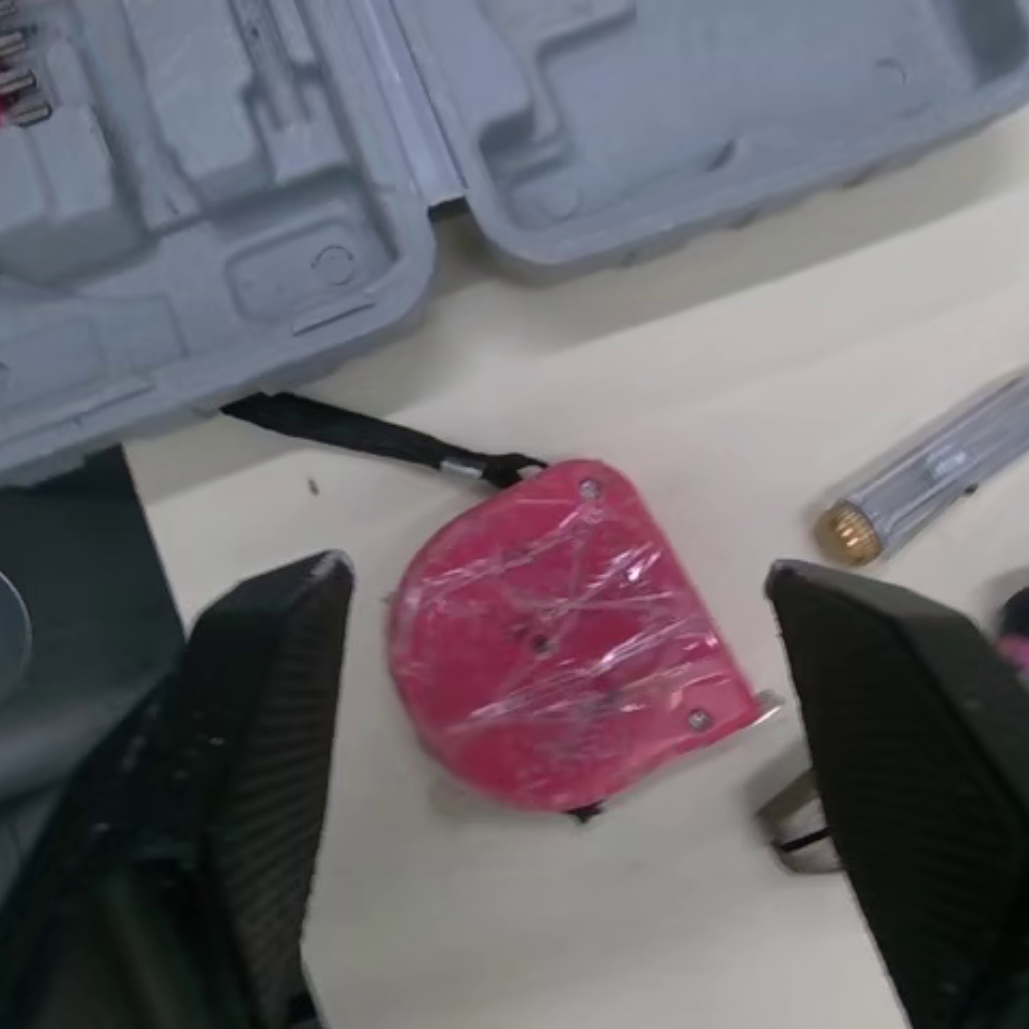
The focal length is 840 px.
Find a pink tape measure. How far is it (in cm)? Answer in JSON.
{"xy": [564, 633], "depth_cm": 14.8}
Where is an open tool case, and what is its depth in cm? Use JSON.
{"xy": [736, 84], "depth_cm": 16.6}
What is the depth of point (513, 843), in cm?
15.9
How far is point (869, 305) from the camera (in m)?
0.170
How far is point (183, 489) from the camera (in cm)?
16.2
